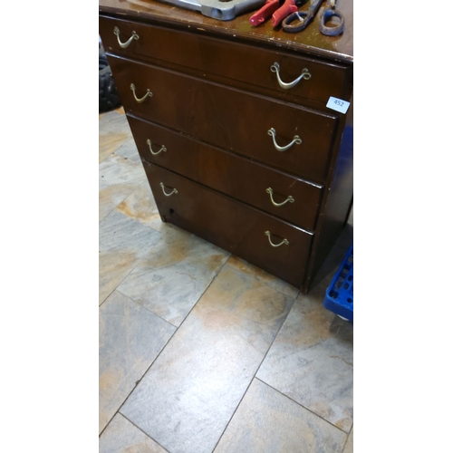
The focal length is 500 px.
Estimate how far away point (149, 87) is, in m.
1.427
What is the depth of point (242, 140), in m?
1.363
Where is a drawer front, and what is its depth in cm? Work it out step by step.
Pixel: (230, 60)
Endpoints: (100, 31), (350, 87)
Span in the image = sqrt((350 - 100)^2 + (87 - 31)^2) = 256 px
Actual span ≈ 62.3 cm
Depth = focal length * actual span / span in the image = 500 * 62.3 / 256 = 121.7 cm
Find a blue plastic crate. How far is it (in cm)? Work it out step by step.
Pixel: (342, 289)
Endpoints: (339, 315), (351, 245)
Span in the image = sqrt((351 - 339)^2 + (315 - 245)^2) = 71 px
Actual span ≈ 22.1 cm
Depth = focal length * actual span / span in the image = 500 * 22.1 / 71 = 155.6 cm
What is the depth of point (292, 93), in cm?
118.2
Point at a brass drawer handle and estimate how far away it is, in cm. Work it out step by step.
Pixel: (291, 83)
Endpoints: (271, 70), (310, 78)
Span in the image = sqrt((310 - 271)^2 + (78 - 70)^2) = 40 px
Actual span ≈ 9.0 cm
Depth = focal length * actual span / span in the image = 500 * 9.0 / 40 = 112.5 cm
